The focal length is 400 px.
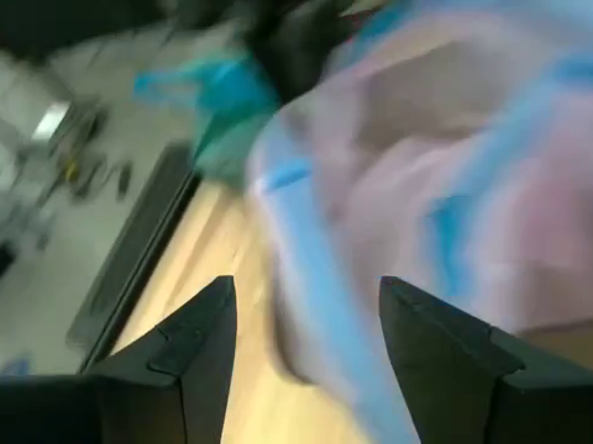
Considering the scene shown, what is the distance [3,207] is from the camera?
2414mm

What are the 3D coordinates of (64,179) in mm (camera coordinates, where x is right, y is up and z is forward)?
(-1547, 285, 2581)

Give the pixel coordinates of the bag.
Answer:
(458, 185)

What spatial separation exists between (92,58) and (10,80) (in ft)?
3.283

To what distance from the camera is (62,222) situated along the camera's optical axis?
2.298 metres

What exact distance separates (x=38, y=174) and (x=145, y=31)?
1.513 metres

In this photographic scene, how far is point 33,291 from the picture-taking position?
2.004m

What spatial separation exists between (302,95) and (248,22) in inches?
2.20

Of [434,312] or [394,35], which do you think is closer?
[434,312]

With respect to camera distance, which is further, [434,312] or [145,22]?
[145,22]

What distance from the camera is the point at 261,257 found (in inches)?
20.19

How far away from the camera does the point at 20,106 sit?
111.23 inches

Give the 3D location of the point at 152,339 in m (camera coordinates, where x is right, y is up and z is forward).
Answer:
(-0.025, -0.020, 0.067)

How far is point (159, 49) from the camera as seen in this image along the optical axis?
10.535 feet

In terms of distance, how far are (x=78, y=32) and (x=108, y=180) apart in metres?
1.712

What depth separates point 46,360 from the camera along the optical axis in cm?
167.4

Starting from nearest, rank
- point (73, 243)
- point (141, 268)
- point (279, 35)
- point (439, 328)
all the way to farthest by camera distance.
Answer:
point (439, 328), point (279, 35), point (141, 268), point (73, 243)

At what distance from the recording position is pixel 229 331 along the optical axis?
89 millimetres
